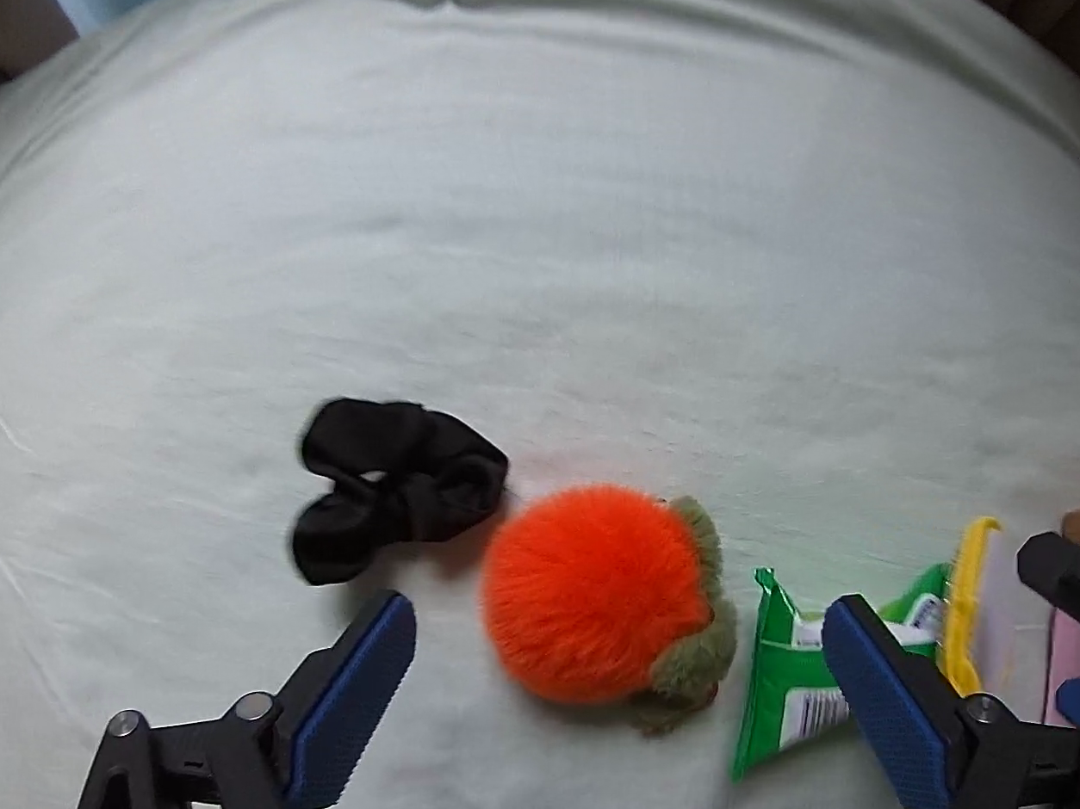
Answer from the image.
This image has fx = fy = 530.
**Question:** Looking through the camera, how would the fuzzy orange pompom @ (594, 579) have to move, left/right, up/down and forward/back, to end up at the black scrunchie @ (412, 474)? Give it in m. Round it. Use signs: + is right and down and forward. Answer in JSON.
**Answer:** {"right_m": -0.06, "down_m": -0.03, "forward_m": 0.02}

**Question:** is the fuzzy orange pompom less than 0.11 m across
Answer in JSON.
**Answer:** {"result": true}

